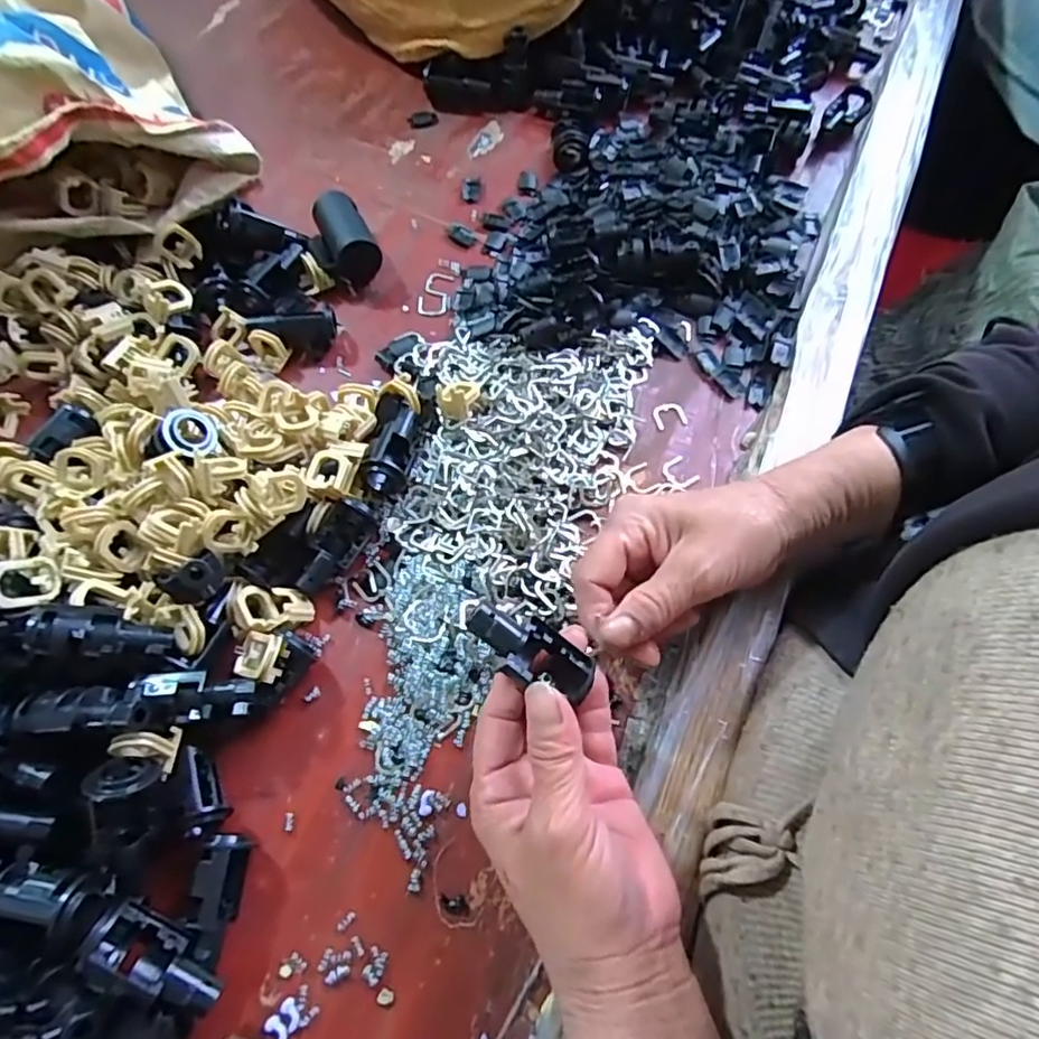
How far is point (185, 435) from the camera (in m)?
0.325
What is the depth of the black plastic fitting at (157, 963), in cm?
23.8
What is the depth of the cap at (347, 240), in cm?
42.4
